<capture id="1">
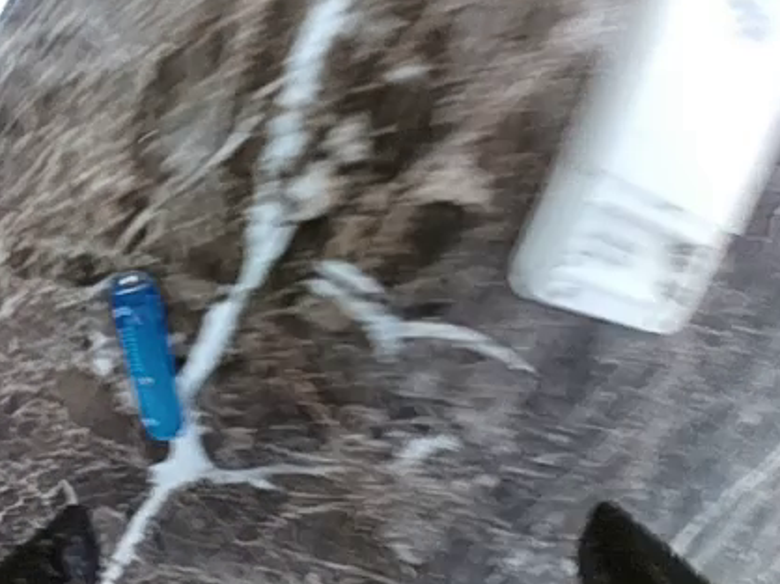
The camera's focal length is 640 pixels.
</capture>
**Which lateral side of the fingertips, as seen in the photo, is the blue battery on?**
Left

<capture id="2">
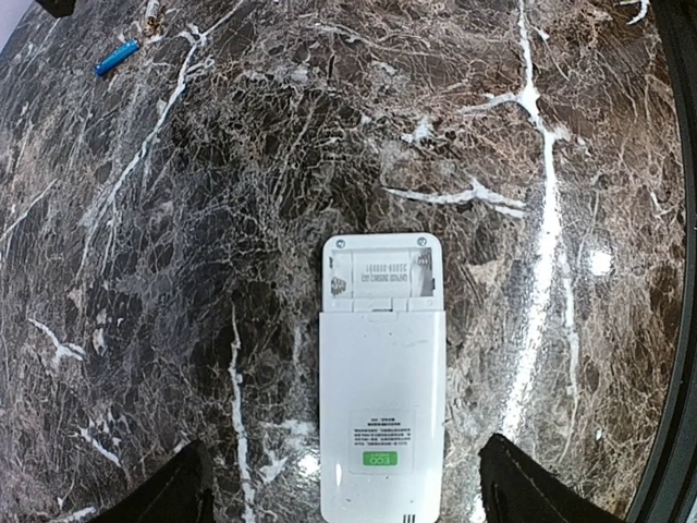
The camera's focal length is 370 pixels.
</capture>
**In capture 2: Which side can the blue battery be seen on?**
Left

